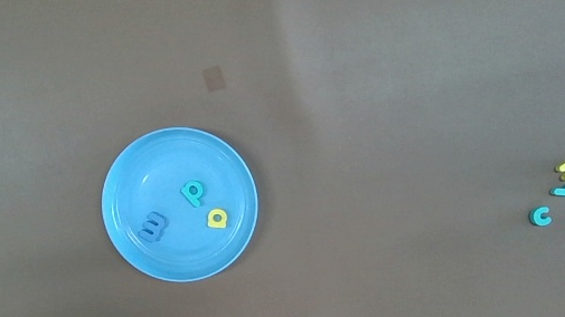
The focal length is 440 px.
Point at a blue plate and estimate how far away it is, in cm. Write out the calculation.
Position in the image: (178, 191)
Opposite edges: (102, 204), (257, 204)
Span in pixels = 257 − 102 = 155 px
Real span ≈ 19.8 cm
Distance from the camera = focal length × real span ÷ span in pixels = 440 × 19.8 ÷ 155 = 56.2 cm
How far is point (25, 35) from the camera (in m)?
0.550
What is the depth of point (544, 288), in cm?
58.0
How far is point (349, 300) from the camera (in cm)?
58.6
